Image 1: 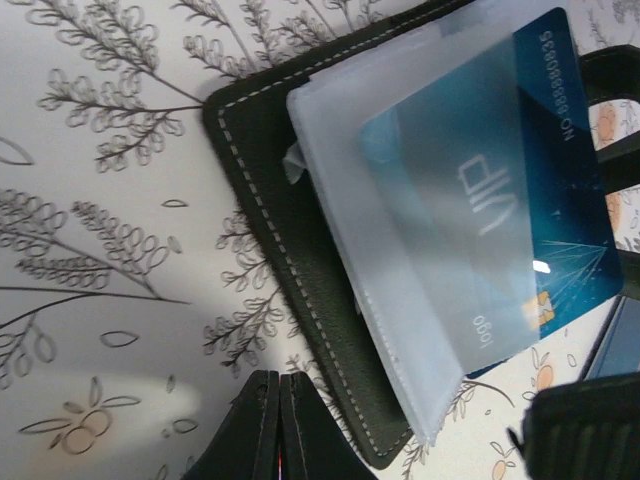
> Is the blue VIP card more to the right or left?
right
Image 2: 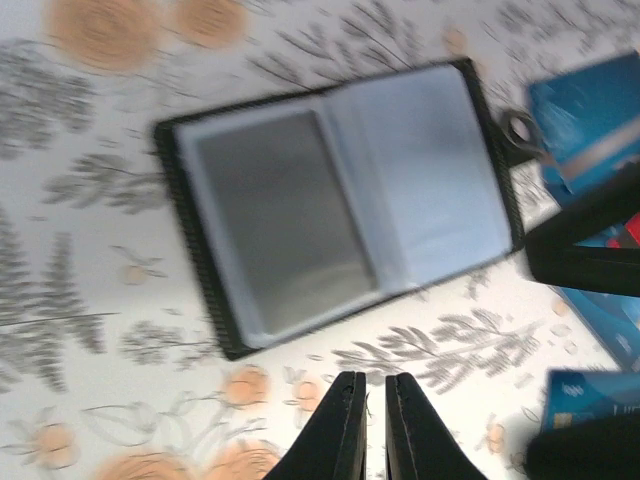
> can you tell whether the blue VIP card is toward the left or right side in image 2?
right
